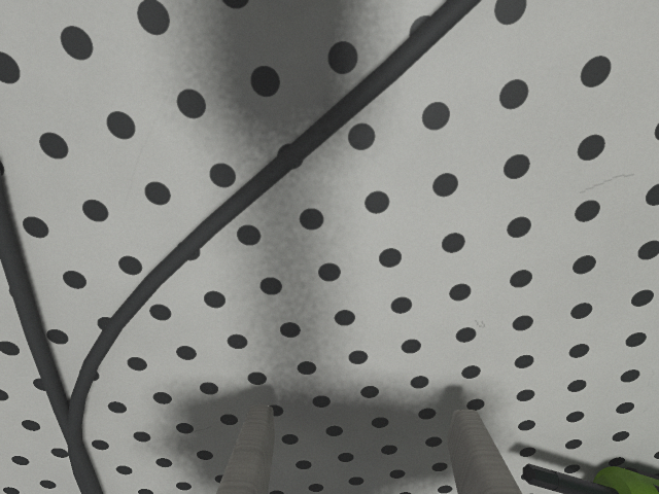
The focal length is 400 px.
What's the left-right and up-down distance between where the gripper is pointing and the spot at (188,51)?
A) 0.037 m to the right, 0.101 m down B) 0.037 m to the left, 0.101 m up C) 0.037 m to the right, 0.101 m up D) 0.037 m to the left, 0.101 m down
B
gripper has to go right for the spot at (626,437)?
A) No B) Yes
B
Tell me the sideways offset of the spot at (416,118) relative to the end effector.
0.008 m to the right.
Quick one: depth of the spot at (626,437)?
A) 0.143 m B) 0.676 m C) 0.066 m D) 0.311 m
A
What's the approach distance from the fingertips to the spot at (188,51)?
0.007 m.
